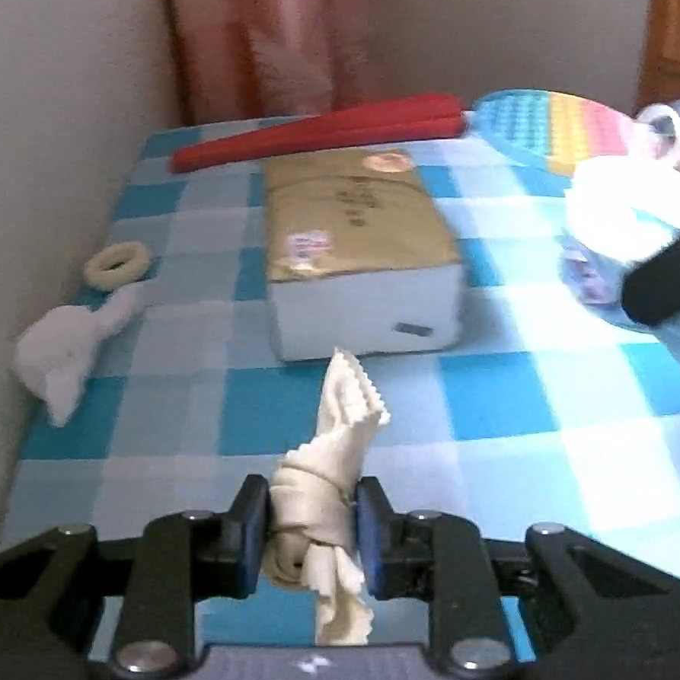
Starting at the middle of the photo, does the path to the blue-and-white checked cloth at <511, 423> head away from or towards the left border?
A. towards B. away from
B. away from
Is it false that the blue-and-white checked cloth at <511, 423> sits left of the photo's centre?
A. no B. yes
B. yes
